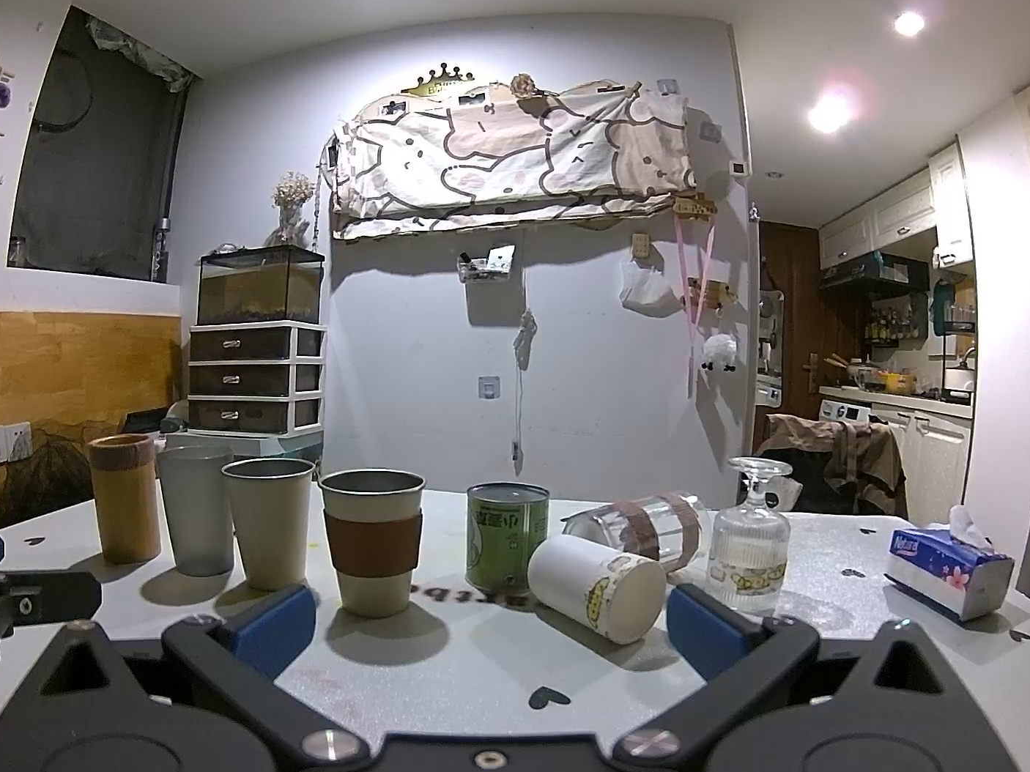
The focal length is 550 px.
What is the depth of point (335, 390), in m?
1.43
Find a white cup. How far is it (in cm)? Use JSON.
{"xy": [371, 495], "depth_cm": 36.7}
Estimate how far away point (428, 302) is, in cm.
134.9
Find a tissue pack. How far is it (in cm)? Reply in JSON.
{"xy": [921, 561], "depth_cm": 38.2}
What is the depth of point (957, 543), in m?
0.35
